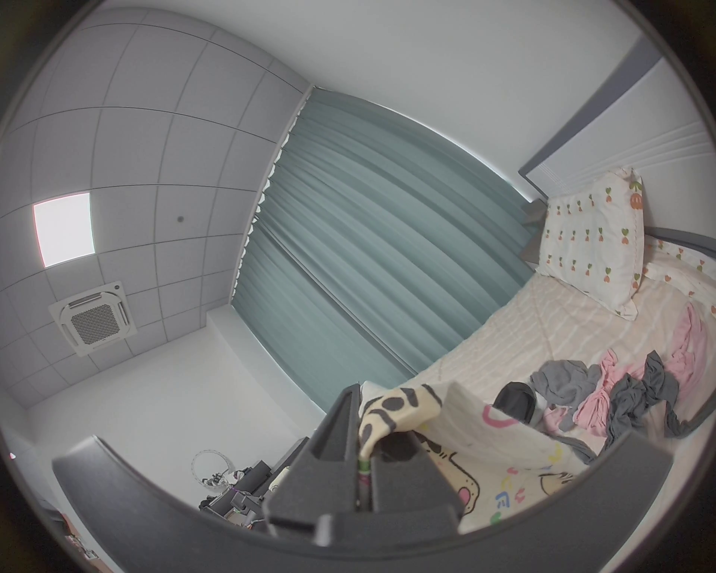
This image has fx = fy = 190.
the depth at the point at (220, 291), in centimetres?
Its depth is about 261.2 cm.
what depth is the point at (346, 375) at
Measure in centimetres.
Close to 213.1 cm.
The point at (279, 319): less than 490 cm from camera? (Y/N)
Y
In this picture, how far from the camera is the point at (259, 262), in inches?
The depth is 92.3 in.
